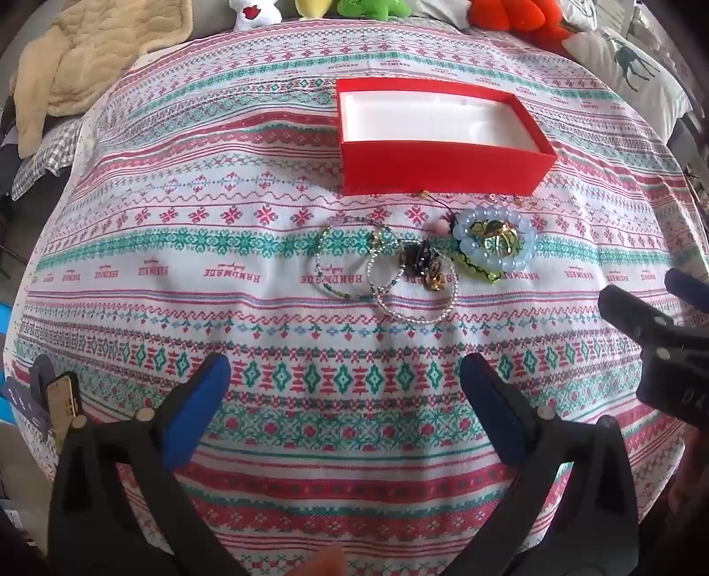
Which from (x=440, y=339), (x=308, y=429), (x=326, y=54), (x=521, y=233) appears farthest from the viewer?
(x=326, y=54)

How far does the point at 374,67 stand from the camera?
0.28m

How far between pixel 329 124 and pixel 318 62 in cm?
16.2

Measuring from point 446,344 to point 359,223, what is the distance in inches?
4.09

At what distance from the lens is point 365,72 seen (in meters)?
0.27

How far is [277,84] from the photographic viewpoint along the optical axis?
0.26 meters

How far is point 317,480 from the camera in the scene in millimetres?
123

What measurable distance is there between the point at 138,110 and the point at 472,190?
21.17 inches

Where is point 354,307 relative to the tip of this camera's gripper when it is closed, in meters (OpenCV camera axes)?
(0.007, -0.017, 0.041)

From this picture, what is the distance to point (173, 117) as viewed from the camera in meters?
0.26

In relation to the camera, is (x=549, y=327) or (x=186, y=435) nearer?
(x=186, y=435)

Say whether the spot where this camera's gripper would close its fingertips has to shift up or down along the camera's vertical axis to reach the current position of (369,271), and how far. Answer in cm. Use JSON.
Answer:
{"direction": "up", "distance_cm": 4.1}

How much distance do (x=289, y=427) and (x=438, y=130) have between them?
24.2 centimetres

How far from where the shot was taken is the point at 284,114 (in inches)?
9.38

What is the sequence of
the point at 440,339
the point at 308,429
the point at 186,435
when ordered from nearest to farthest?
the point at 186,435, the point at 308,429, the point at 440,339

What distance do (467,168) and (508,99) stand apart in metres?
0.12

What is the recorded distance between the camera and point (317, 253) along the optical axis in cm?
18.8

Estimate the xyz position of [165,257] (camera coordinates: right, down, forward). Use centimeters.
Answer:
(-13.6, -1.7, 17.7)

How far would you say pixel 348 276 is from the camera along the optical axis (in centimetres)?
18.4

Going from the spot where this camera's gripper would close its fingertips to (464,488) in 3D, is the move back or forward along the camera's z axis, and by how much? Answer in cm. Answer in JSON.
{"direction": "back", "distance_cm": 2.0}

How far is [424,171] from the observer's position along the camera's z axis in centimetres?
18.8

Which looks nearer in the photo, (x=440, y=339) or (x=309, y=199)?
(x=440, y=339)

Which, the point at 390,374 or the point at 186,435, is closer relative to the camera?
the point at 186,435

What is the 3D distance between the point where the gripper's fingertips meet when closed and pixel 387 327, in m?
0.04

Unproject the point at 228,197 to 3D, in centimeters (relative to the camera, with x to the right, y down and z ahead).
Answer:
(-9.3, -6.7, 20.2)

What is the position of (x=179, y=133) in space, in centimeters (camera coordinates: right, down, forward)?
(-19.8, -17.8, 25.2)

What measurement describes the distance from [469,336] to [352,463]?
0.349 ft
